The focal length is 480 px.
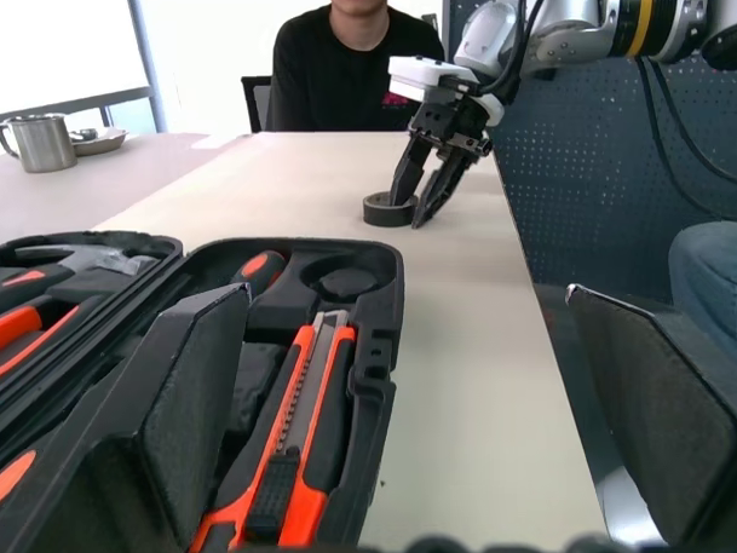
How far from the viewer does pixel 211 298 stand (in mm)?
87

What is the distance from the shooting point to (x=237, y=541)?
0.438ft

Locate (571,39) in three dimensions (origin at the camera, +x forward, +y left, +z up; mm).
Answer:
(332, -143, 167)

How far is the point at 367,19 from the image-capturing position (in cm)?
87.2

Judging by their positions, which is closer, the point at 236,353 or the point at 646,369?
the point at 646,369

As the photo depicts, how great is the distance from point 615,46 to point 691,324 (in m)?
0.339

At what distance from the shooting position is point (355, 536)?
0.441 ft

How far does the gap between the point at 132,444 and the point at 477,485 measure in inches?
5.74

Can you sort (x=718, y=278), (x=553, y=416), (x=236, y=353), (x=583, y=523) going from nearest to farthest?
(x=236, y=353), (x=583, y=523), (x=553, y=416), (x=718, y=278)

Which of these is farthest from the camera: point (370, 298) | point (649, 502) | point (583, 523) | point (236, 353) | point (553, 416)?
point (370, 298)

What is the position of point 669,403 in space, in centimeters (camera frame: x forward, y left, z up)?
(6.9, -4.4, -1.9)

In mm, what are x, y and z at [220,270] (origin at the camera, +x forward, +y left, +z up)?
(308, 95, 4)

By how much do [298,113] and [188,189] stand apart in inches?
19.64

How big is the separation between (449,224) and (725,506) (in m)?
0.355

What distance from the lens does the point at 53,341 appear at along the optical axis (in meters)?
0.216

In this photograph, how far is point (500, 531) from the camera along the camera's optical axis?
0.156 metres

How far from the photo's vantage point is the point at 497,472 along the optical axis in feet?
0.585

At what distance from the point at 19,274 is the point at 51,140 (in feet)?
1.473

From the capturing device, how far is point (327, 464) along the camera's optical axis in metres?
0.159

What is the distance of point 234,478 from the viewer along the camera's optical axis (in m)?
0.157

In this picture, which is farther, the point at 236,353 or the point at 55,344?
the point at 55,344

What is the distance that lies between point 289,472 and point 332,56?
0.903m

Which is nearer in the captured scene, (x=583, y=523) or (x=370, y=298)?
(x=583, y=523)
